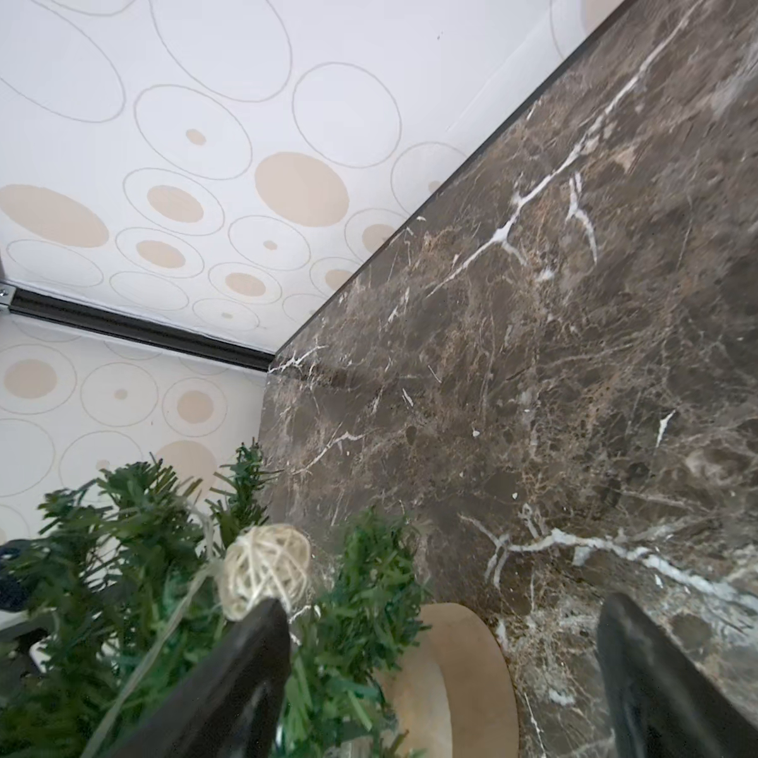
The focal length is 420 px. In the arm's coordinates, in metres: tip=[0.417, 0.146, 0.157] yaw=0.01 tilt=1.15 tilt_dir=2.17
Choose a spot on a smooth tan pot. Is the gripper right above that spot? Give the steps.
Smooth tan pot: at (451, 696)
Going straight down, the gripper lands at: (714, 597)
Offset right in the picture: about -0.119 m
Offset up in the picture: about -0.048 m
Picture right, in the arm's axes = (cos(yaw), sin(yaw)) = (cos(0.01), sin(0.01)) = (1.000, 0.010)
Picture up, in the arm's axes = (-sin(yaw), cos(yaw)) = (-0.010, 1.000)
Move = offset right * picture right + offset up * picture up = -0.119 * (1.000, 0.010) + (-0.048) * (-0.010, 1.000) = (-0.119, -0.049) m
New position = tip + move = (0.417, 0.146) + (-0.119, -0.049) = (0.298, 0.097) m
Length of the move = sqrt((-0.119)^2 + (-0.049)^2) = 0.129 m
Lined up (within 0.02 m)? 0.129 >= 0.02, so no
